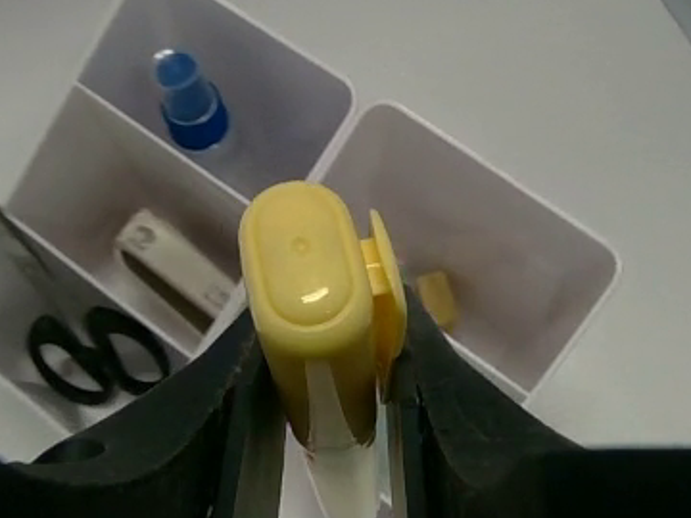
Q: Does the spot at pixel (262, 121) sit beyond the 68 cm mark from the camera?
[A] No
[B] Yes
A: [A] No
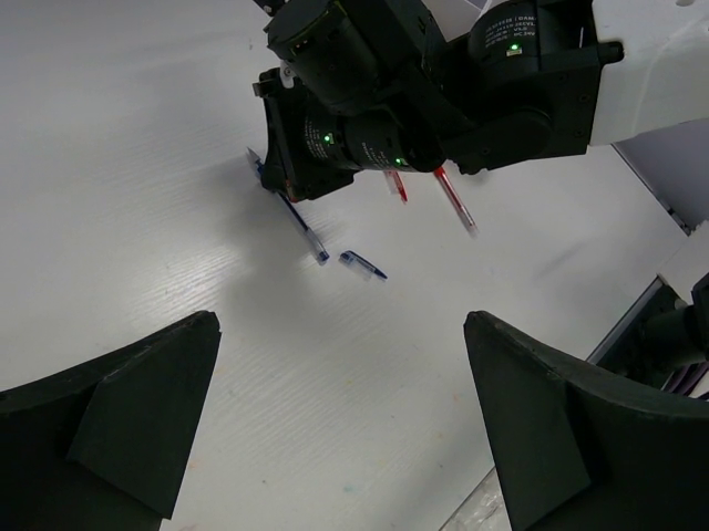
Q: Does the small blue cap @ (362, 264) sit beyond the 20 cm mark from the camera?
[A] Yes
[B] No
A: [A] Yes
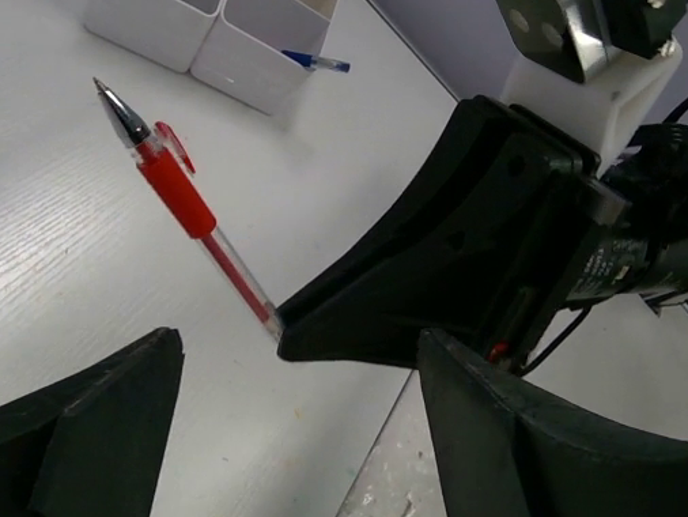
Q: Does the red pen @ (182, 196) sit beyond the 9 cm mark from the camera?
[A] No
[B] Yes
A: [B] Yes
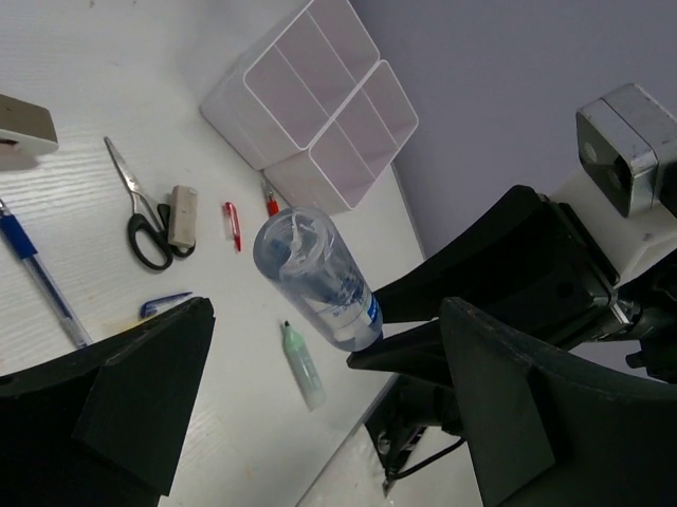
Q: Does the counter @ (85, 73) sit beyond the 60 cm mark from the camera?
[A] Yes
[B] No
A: [B] No
